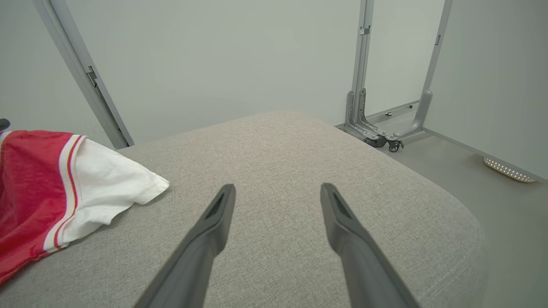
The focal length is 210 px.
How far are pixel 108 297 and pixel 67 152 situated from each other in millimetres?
184

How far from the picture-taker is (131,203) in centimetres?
26.6

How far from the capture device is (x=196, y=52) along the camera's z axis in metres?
0.686

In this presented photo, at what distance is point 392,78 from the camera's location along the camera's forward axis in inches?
43.25

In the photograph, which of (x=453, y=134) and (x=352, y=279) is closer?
(x=352, y=279)

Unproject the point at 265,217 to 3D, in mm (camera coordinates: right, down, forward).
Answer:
(-9, 53, 242)

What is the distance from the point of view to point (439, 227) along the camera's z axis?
0.750 ft

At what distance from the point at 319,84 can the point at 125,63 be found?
0.723 meters

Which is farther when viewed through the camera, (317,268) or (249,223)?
(249,223)

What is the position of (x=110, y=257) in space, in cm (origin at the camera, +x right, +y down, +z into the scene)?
(-16.4, 8.6, 20.8)

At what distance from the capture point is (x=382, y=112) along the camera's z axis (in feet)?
3.953

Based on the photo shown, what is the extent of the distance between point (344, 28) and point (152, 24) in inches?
27.89

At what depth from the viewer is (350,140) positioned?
0.395 m

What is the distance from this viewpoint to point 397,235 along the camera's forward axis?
21.9cm

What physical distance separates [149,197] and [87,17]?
0.625 m

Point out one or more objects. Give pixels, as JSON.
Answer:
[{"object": "garment", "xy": [34, 180]}]

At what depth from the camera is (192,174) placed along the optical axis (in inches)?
12.35

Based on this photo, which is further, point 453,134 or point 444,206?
point 453,134
